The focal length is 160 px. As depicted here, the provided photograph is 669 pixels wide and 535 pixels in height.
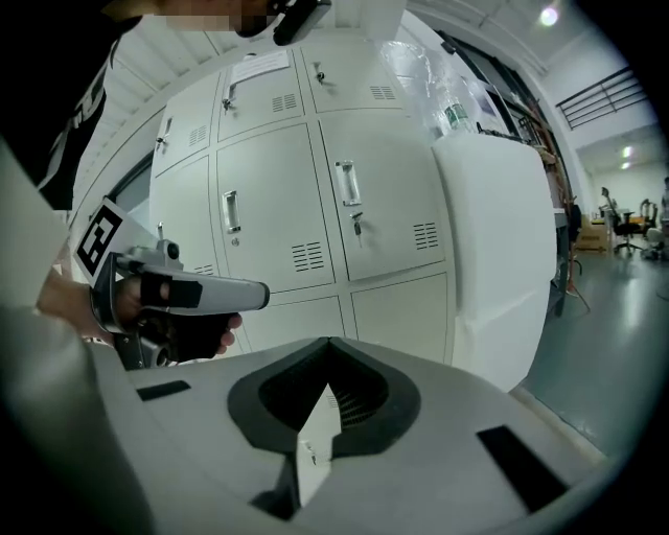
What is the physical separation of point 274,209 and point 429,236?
0.378 metres

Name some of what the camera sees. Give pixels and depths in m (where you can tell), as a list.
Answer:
- tall white panel (491, 252)
- chrome handle (347, 183): 0.337 m

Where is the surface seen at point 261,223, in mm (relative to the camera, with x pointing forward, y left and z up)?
(344, 171, 97)

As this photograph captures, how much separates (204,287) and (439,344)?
21.21 inches

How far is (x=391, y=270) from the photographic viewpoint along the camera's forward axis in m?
0.353

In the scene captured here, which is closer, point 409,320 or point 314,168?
point 314,168

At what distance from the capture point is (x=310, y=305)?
36.4cm

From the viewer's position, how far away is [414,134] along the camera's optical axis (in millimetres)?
330

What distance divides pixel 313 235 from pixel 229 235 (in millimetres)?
211

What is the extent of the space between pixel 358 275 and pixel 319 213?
0.165m

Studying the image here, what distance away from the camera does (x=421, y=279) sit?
0.364 m

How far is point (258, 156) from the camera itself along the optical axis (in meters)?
0.328

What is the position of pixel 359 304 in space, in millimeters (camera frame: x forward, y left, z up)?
(366, -57, -96)

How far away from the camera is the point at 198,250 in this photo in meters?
0.344

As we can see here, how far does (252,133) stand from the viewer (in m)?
0.320

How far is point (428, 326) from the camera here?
0.376 meters
